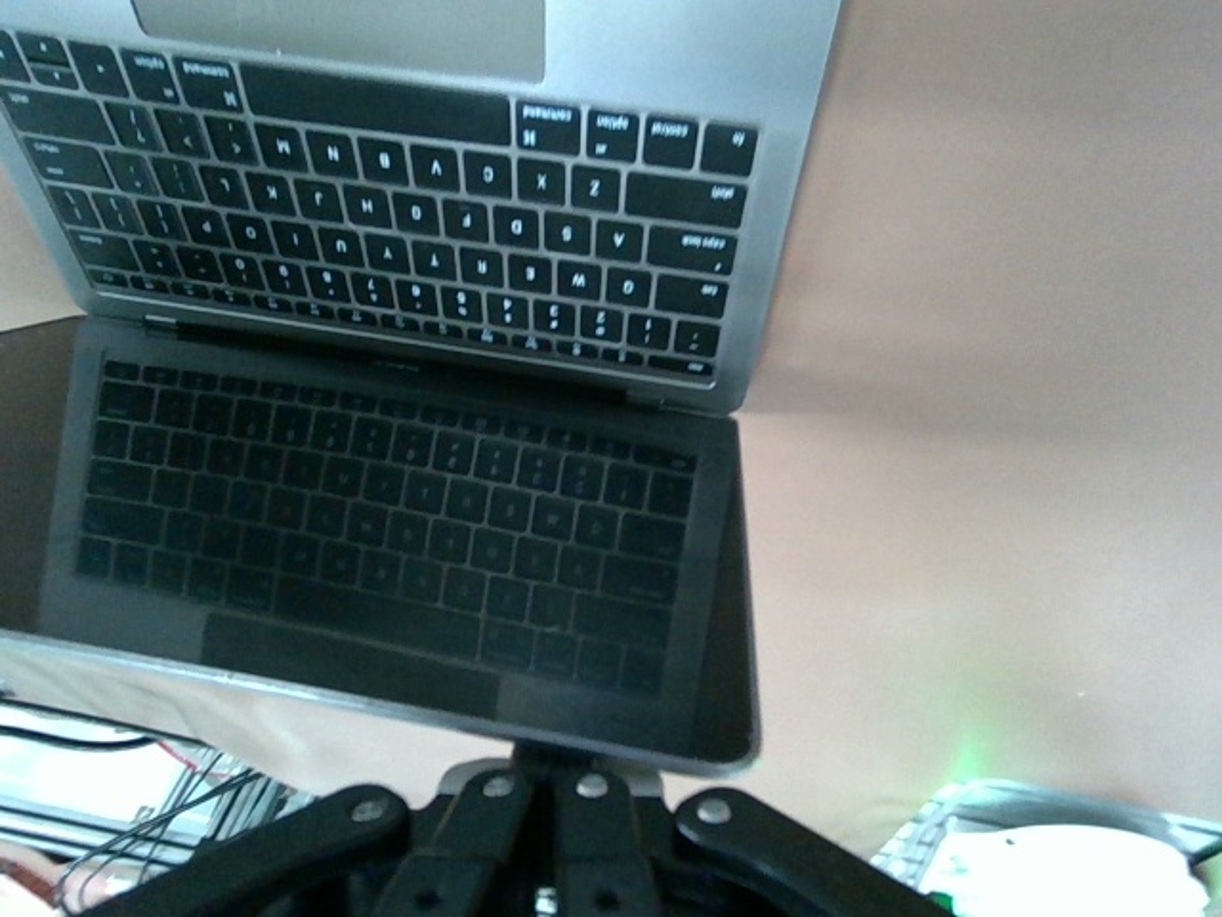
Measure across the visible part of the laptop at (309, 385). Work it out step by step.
Physical size ≈ 26.4 cm
Endpoints: (69, 385), (745, 385)
Size in pixels = 745 - 69 = 676 px
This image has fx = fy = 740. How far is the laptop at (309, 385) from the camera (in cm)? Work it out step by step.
Depth = focal length * physical size / size in pixels = 740 * 26.4 / 676 = 28.9 cm
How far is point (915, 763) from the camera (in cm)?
50.3
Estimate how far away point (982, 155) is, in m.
0.233
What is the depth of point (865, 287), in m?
0.271
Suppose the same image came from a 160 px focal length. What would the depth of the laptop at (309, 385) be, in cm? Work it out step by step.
Depth = focal length * physical size / size in pixels = 160 * 26.4 / 676 = 6.2 cm
